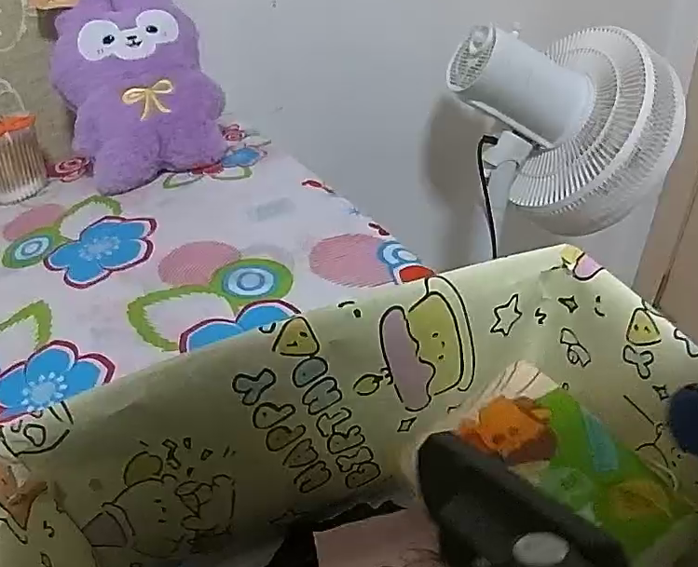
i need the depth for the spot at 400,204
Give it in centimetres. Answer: It's 83.5 cm away.
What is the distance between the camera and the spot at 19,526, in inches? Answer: I'd estimate 4.3 in.
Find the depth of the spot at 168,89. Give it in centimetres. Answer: 45.7 cm or so.
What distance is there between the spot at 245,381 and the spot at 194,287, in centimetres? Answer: About 20.6 cm, straight-line.
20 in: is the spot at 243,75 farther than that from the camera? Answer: yes
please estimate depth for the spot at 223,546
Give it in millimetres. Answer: It's about 169 mm away.
